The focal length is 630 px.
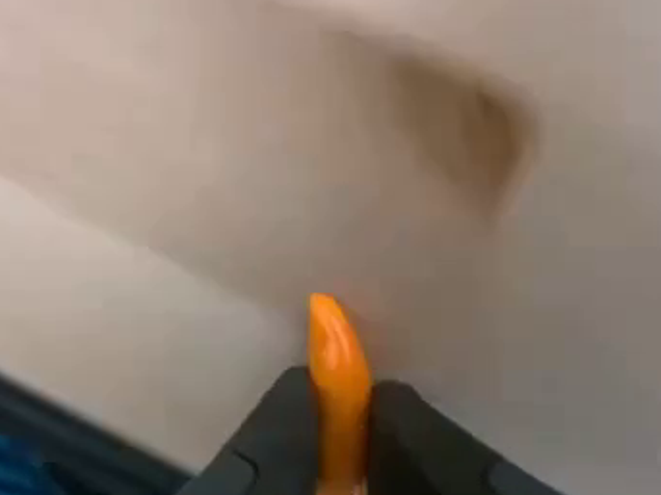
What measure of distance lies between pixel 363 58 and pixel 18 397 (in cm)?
9.6

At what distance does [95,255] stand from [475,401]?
0.222 ft

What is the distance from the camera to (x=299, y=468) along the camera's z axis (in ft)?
0.225

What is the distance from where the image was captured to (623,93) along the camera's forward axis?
80mm

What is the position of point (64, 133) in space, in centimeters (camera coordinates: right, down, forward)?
(-4.2, -1.8, 9.9)

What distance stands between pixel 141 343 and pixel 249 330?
0.071 ft

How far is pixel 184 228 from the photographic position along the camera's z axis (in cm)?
10.0

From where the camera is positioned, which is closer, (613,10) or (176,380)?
(613,10)

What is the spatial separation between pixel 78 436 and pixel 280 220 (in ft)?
0.220

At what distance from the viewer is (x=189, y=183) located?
0.097 metres

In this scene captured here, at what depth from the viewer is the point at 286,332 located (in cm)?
10.3

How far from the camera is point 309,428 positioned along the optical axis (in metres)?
0.080

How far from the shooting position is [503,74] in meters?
0.082

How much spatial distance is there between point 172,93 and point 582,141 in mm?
57

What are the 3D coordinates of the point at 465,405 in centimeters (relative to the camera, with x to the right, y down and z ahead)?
(2.2, 2.5, 10.0)

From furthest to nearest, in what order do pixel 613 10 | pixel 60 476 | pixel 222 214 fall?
pixel 60 476 → pixel 222 214 → pixel 613 10

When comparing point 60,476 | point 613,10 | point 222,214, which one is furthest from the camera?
point 60,476

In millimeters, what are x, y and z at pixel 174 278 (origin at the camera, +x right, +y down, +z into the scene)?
(-26, 5, 104)

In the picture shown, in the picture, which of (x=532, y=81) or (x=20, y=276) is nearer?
(x=532, y=81)

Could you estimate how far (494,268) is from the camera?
0.091 m

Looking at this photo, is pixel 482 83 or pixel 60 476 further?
pixel 60 476

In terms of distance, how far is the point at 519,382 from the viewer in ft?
0.318

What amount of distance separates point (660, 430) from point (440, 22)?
67 mm
